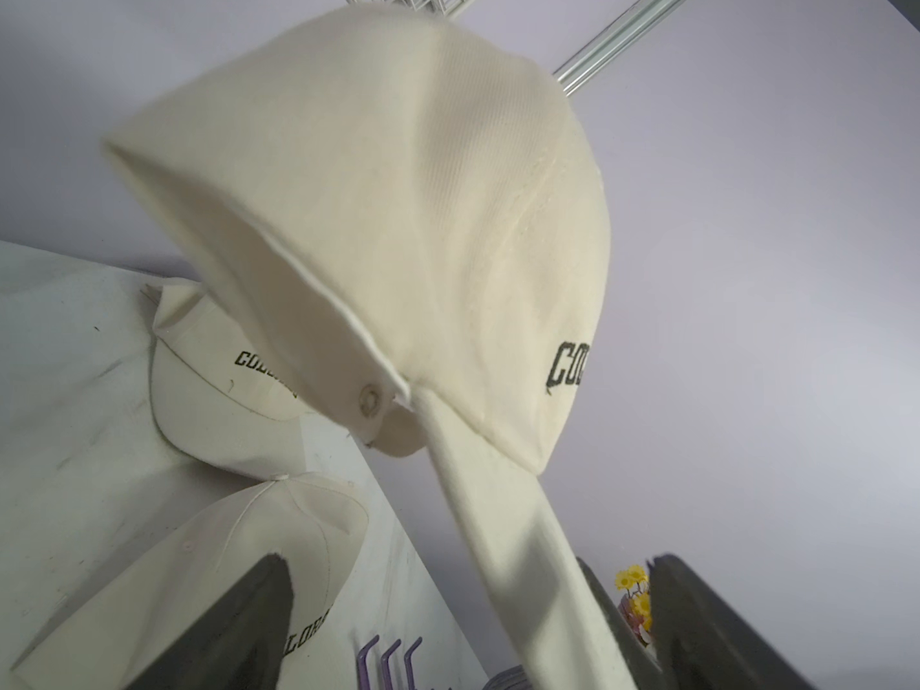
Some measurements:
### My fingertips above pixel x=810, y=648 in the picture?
Yes.

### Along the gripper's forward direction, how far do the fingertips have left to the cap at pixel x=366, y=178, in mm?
About 20 millimeters along the axis.

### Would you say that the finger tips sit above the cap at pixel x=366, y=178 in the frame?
No.

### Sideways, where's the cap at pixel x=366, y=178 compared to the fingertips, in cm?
Looks like 2 centimeters left.

